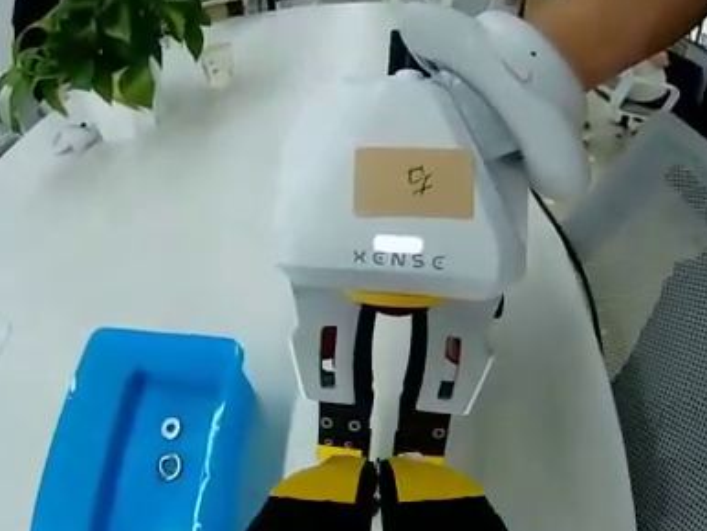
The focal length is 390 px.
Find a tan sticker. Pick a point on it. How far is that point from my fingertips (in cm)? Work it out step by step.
Where the fingertips would meet: at (386, 465), depth ≈ 11.6 cm
Tan sticker: at (400, 182), depth ≈ 8.2 cm
Ahead = object depth - fingertip depth = 8.2 - 11.6 = -3.4 cm
Right of the fingertips ≈ 0.2 cm
Down from the fingertips ≈ -8.1 cm
Total distance = √(ahead² + right² + down²) = √((-3.4)² + 0.2² + (-8.1)²) = 8.8 cm
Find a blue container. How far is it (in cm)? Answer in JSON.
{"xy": [140, 482], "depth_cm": 19.8}
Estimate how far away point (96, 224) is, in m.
0.38
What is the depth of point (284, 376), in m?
0.26
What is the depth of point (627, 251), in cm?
29.7
